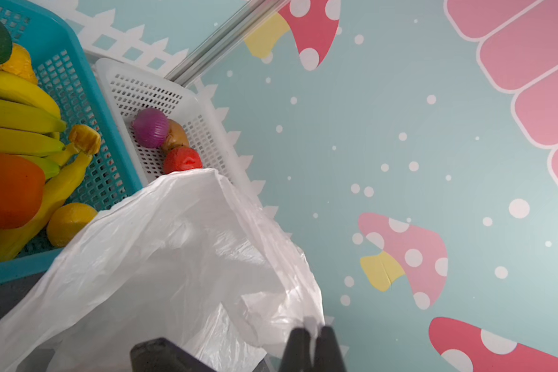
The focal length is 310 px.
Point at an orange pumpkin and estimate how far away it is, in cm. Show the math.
Location: (6, 178)
Opposite edges: (2, 154), (2, 228)
Size in the image = 228 - 154 = 74 px
Actual size ~ 7.1 cm
Depth = focal length * actual size / size in the image = 310 * 7.1 / 74 = 29.7 cm
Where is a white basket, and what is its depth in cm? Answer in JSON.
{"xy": [134, 90], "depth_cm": 59.8}
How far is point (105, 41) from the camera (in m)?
0.567
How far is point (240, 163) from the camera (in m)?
0.709
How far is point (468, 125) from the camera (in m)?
0.567
